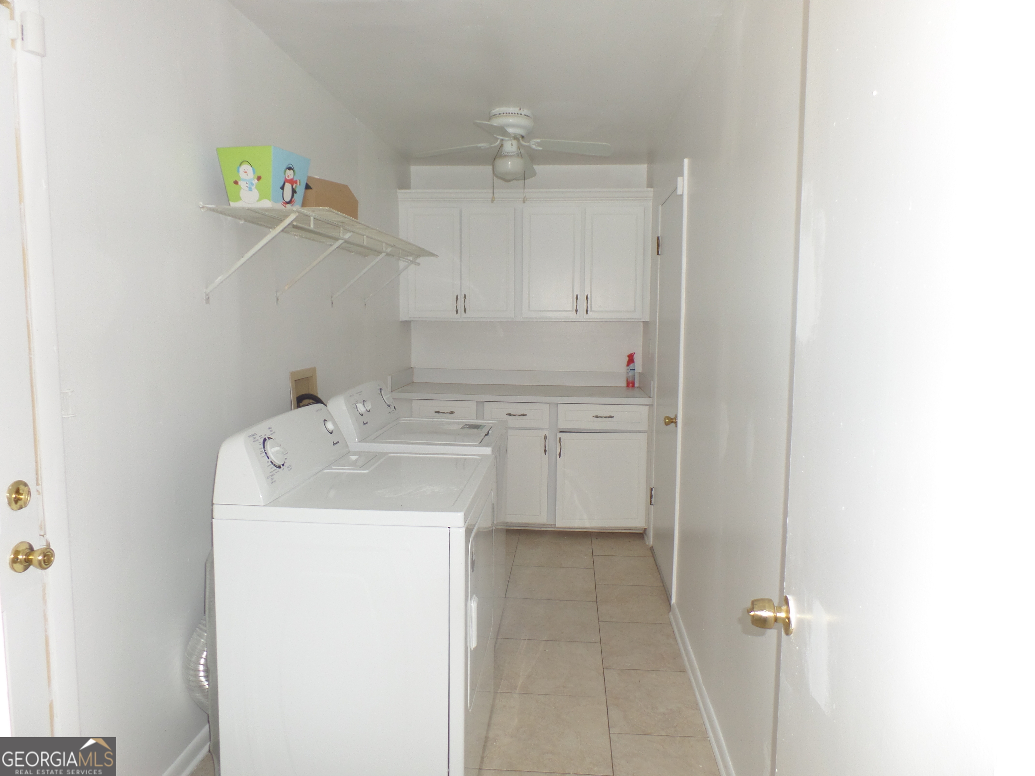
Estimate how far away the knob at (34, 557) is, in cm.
146.9
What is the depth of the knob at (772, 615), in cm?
116.8
